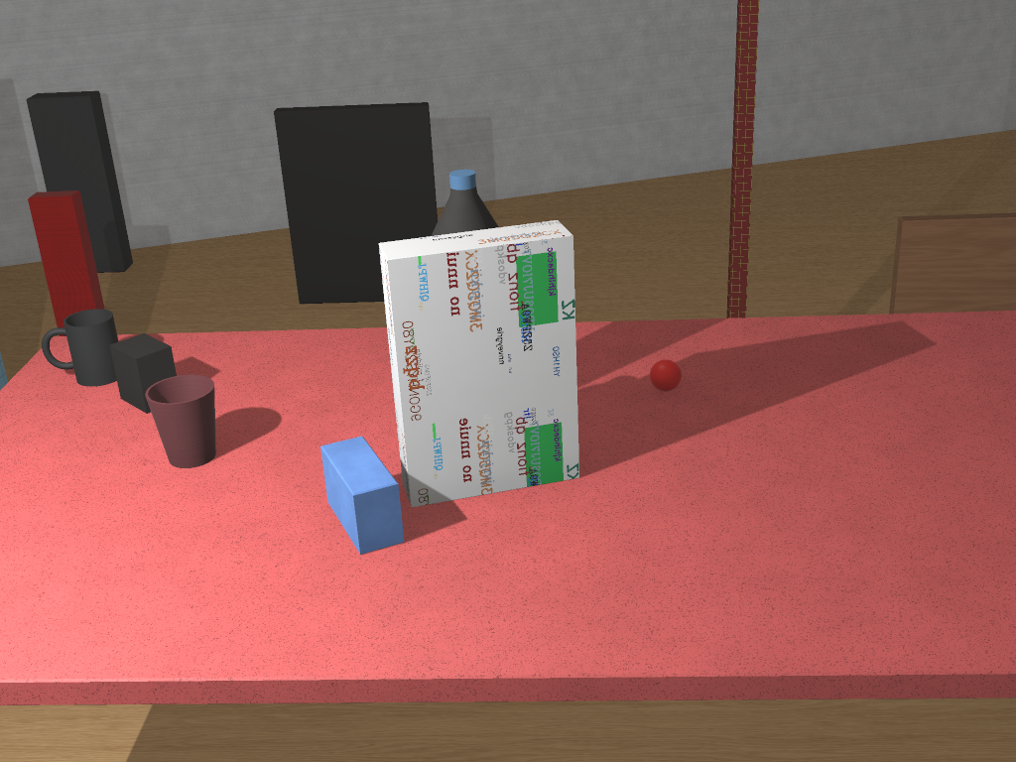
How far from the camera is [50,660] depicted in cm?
109.3

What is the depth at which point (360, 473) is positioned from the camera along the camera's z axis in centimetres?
123.0

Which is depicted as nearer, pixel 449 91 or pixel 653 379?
pixel 653 379

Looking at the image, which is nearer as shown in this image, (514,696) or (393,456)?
(514,696)

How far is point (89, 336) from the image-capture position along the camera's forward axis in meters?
1.600

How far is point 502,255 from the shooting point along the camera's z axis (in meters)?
1.209

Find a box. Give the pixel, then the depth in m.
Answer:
[483,359], 1.252 m

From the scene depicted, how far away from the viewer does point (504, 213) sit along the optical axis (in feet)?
15.821

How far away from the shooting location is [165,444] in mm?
1402

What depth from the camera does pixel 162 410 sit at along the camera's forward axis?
1366 millimetres

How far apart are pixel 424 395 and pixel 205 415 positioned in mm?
299

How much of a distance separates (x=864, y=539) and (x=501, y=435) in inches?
15.50

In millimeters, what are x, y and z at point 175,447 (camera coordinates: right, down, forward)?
(-391, 79, 1394)

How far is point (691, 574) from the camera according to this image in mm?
1166

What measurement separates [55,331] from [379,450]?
524 mm

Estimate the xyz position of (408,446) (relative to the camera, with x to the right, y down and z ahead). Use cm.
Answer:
(-10.7, 7.1, 127.2)

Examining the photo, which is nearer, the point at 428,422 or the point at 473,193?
the point at 428,422

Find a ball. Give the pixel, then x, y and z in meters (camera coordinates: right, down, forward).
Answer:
[665, 375], at (0.200, -0.007, 1.508)

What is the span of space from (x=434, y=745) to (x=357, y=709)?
0.177m
